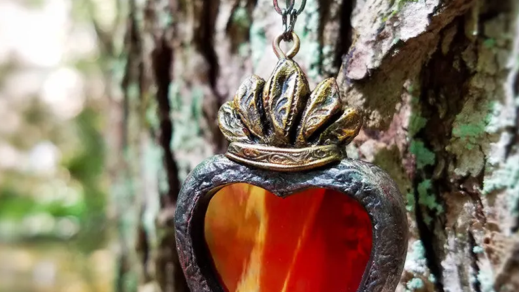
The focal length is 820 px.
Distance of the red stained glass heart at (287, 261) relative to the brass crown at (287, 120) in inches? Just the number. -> 0.8
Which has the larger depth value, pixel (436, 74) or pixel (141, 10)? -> pixel (141, 10)
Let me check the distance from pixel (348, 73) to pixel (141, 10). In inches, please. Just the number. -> 1.9
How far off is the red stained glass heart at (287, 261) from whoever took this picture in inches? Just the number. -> 4.6
